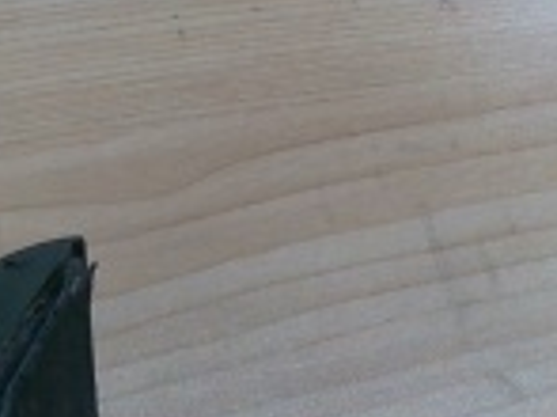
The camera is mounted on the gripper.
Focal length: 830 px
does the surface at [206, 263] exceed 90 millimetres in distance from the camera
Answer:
Yes
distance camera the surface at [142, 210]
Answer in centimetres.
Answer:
19.6 centimetres
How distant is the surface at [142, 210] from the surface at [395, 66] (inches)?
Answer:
3.3 inches
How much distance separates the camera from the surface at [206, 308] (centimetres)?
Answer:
18.1 centimetres
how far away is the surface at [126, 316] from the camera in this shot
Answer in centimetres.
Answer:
17.8 centimetres
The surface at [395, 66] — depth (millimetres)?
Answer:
230 millimetres
